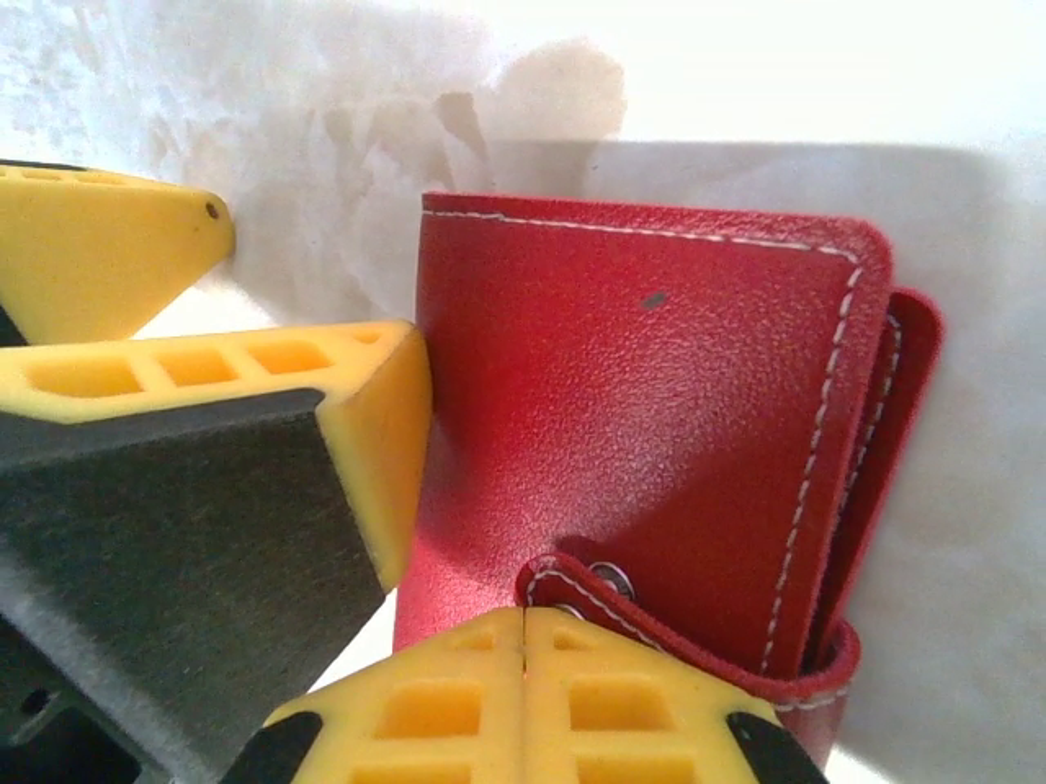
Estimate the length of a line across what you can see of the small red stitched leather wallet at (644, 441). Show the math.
Physical size ≈ 6.9 cm
Opposite edges: (436, 388), (882, 502)
Apparent size = √((882 − 436)² + (502 − 388)²) = 460 px
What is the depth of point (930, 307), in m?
0.067
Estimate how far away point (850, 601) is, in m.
0.082
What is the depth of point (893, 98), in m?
0.070
